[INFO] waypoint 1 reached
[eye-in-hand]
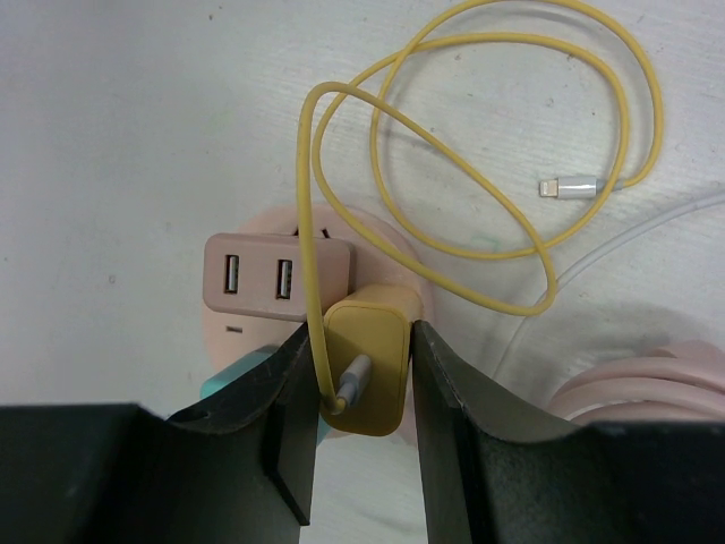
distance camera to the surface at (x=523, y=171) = 18.5 centimetres
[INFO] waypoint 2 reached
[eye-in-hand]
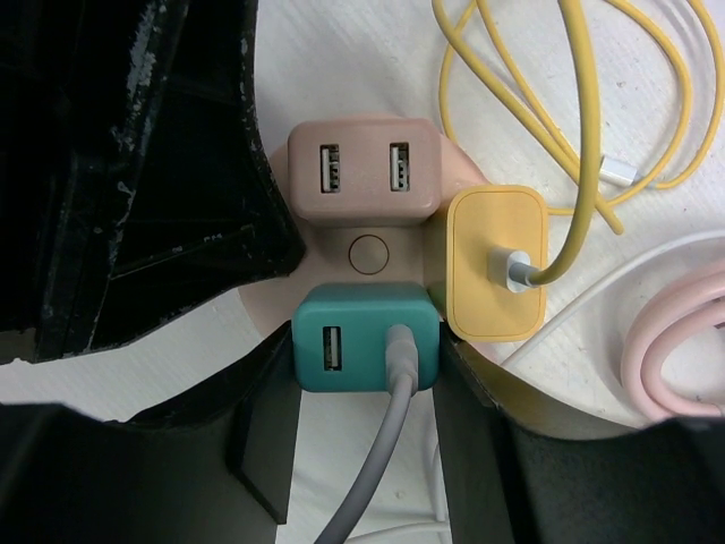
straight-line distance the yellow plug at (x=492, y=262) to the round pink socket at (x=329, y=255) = 6.7 centimetres
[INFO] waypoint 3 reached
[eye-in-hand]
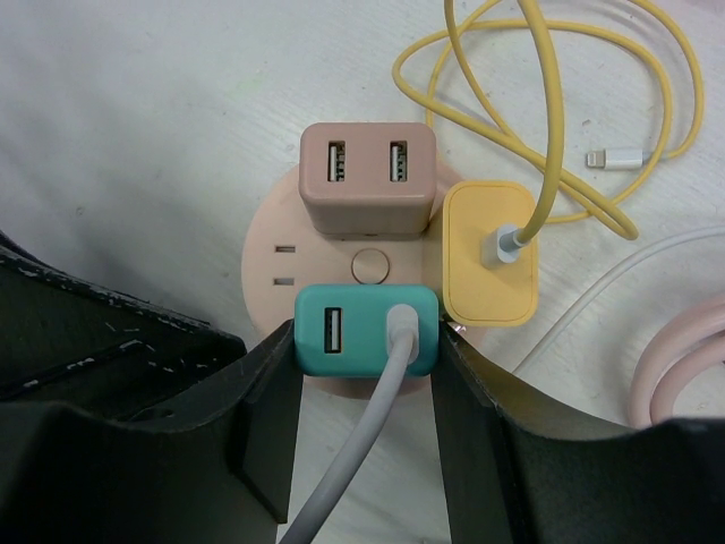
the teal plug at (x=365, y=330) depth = 12.5 centimetres
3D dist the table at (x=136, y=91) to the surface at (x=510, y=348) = 22.0 centimetres
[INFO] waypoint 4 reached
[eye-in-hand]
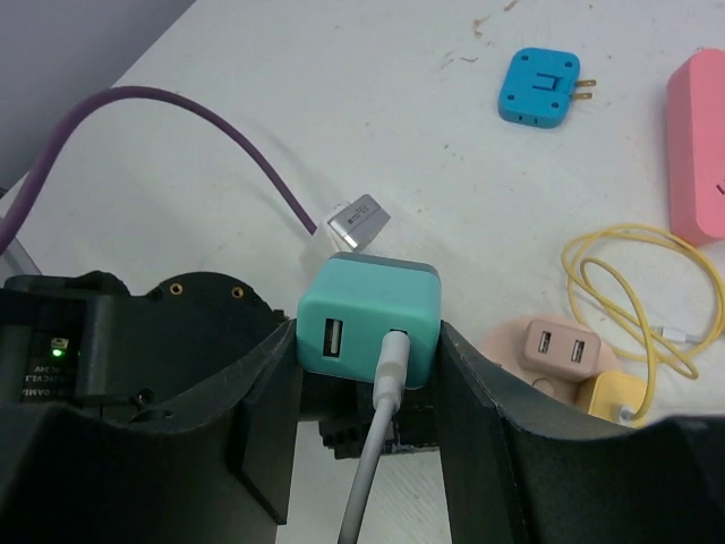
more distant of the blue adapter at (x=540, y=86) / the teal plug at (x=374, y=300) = the blue adapter
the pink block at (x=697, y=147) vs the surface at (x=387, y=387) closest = the surface at (x=387, y=387)
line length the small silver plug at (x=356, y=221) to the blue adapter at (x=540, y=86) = 21.0 centimetres
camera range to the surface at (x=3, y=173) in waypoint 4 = 51.1 centimetres
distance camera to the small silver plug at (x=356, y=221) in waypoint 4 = 27.8 centimetres
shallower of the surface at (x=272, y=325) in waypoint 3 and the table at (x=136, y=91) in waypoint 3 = the surface at (x=272, y=325) in waypoint 3
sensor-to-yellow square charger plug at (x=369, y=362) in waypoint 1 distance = 13.6 centimetres
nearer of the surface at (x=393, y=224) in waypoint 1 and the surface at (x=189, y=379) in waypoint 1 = the surface at (x=393, y=224) in waypoint 1
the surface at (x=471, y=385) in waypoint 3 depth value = 9.1 centimetres
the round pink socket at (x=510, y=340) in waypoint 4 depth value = 33.1 centimetres
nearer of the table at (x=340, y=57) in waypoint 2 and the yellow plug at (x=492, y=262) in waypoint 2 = the yellow plug
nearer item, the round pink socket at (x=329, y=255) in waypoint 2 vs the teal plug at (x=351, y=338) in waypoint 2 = the teal plug
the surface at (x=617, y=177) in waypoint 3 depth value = 19.1 centimetres
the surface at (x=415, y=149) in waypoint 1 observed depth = 19.4 centimetres
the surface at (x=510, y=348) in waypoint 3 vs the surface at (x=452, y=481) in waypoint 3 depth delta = 8.5 centimetres
